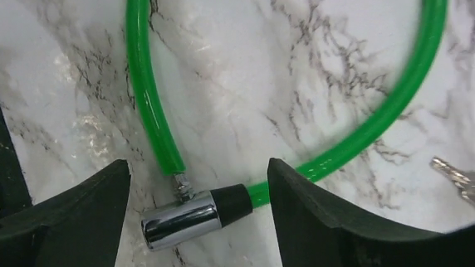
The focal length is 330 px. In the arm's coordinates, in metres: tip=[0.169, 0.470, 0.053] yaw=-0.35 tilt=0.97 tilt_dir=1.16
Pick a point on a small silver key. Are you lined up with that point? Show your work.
Small silver key: pixel (440, 164)
Going straight down, the gripper lands at: (194, 165)
Error right in the image ≈ 0.152 m
Error up in the image ≈ -0.002 m
Image right, in the arm's axes = (cos(yaw), sin(yaw)) = (cos(-0.35), sin(-0.35)) = (0.939, -0.343)
Image up, in the arm's axes = (-sin(yaw), cos(yaw)) = (0.343, 0.939)
Move = error right × image right + error up × image up = 0.152 × (0.939, -0.343) + (-0.002) × (0.343, 0.939) = (0.142, -0.054) m
Target = tip + move = (0.169, 0.470) + (0.142, -0.054) = (0.311, 0.416) m
Length of the move = √(0.142² + (-0.054)²) = 0.152 m
Lined up (within 0.02 m)? 0.152 ≥ 0.02, so no
